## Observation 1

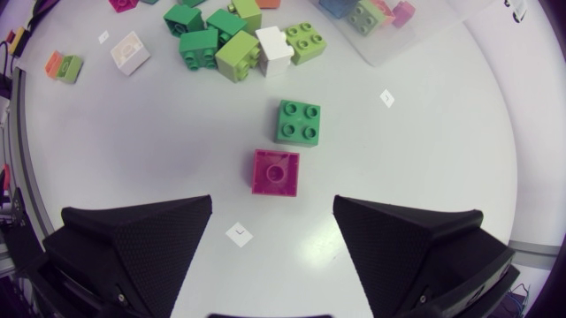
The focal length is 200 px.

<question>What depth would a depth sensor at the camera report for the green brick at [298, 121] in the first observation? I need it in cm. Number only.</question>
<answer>14.9</answer>
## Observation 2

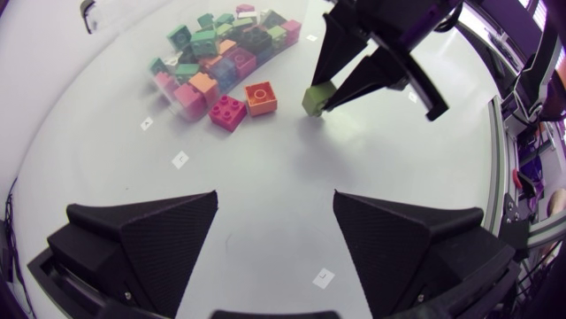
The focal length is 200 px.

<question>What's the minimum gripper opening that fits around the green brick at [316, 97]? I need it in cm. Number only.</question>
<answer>2.4</answer>
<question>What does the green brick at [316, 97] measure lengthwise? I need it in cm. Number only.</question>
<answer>3.7</answer>
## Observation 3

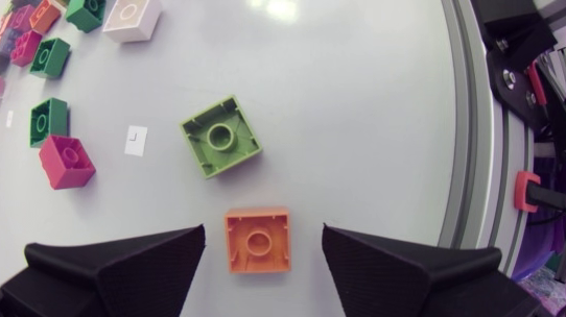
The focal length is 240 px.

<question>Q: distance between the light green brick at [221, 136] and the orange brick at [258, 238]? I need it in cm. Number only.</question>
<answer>5.6</answer>
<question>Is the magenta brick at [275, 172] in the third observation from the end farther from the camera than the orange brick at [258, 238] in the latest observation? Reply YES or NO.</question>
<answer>YES</answer>
